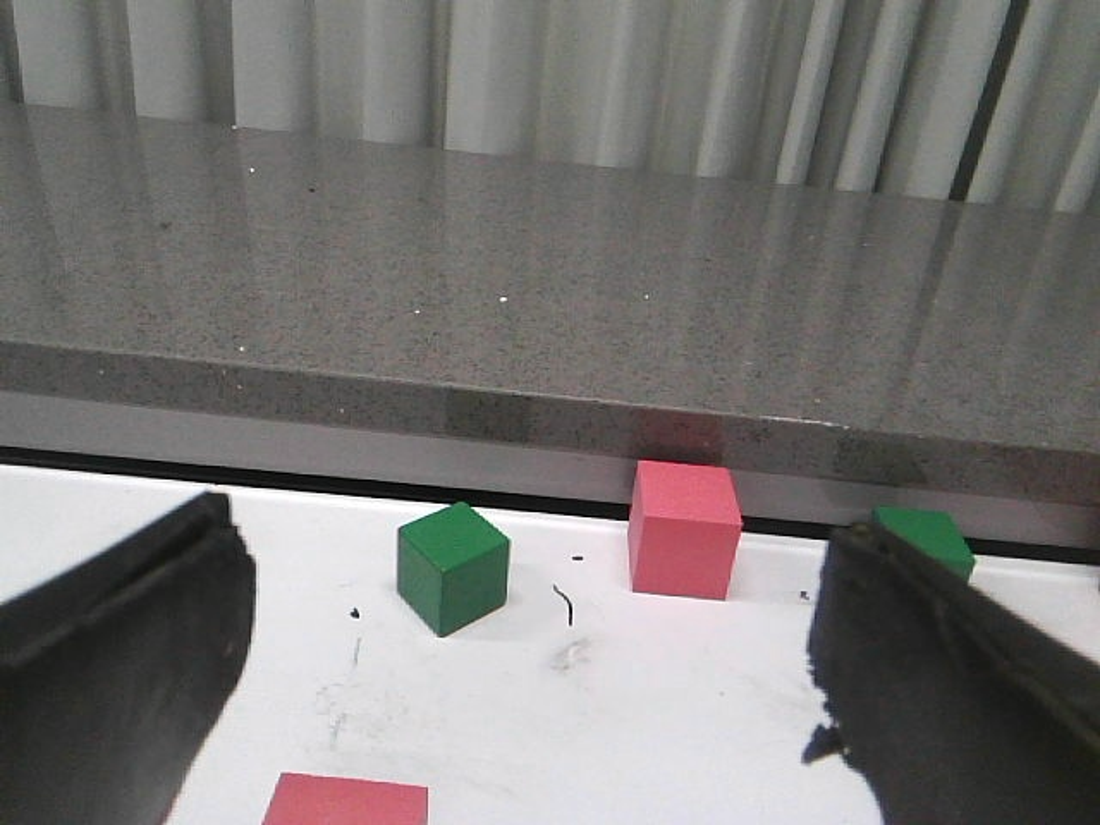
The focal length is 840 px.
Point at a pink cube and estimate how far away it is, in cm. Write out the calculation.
Pixel: (684, 526)
Endpoints: (678, 595), (691, 465)
Apparent span = sqrt((691 - 678)^2 + (595 - 465)^2) = 131 px
Physical span: about 8.2 cm
Depth = focal length * physical span / apparent span = 840 * 8.2 / 131 = 52.6 cm
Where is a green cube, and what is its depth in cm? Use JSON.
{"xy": [452, 569], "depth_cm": 46.4}
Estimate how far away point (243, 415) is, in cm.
56.8
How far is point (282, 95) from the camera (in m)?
1.081
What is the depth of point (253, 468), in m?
0.591
